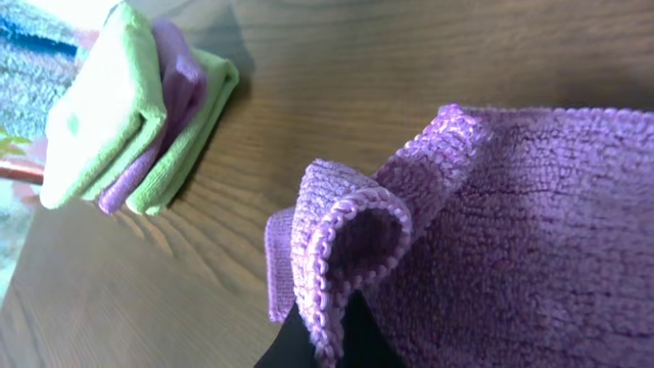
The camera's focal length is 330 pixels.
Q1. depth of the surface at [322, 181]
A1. 10.4 centimetres

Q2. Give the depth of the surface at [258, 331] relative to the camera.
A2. 20.0 centimetres

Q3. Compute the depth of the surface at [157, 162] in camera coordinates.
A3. 27.1 centimetres

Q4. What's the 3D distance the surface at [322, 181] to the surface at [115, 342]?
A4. 31.7 centimetres

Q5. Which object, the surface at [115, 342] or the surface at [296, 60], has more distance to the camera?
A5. the surface at [115, 342]

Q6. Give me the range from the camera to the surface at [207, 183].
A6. 27.4 centimetres

